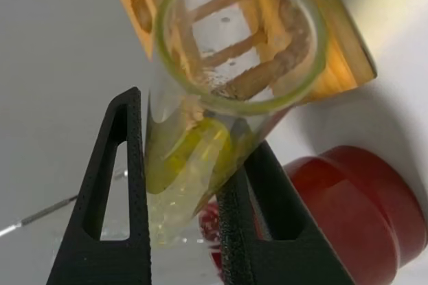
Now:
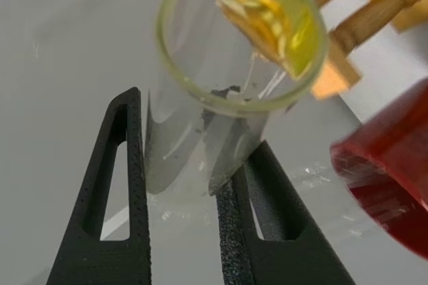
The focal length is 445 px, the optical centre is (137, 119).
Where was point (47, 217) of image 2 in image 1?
out of view
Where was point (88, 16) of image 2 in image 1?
out of view
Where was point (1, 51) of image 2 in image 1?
out of view
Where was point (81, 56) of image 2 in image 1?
out of view
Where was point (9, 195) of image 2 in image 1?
out of view
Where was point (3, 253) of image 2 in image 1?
out of view
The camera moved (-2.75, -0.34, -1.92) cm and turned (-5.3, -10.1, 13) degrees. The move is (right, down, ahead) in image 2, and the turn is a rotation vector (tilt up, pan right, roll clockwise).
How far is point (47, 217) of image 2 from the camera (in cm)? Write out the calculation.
In image 1: out of view, so can't triangulate
Estimated depth ≈ 42.5 cm
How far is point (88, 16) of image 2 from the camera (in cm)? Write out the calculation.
In image 1: out of view, so can't triangulate
Estimated depth ≈ 42.7 cm
